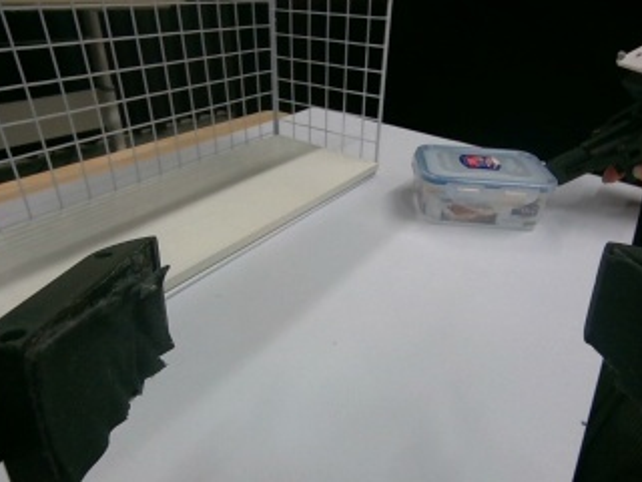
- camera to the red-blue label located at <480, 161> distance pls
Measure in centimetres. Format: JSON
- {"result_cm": 42.3}
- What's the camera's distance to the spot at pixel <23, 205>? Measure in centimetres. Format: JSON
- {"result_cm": 39.3}
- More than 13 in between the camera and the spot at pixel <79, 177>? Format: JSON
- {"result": true}
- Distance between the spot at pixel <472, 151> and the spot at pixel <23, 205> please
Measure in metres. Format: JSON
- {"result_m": 0.429}
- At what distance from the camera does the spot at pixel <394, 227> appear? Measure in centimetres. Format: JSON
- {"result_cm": 40.7}
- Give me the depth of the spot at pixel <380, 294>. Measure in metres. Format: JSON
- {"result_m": 0.323}
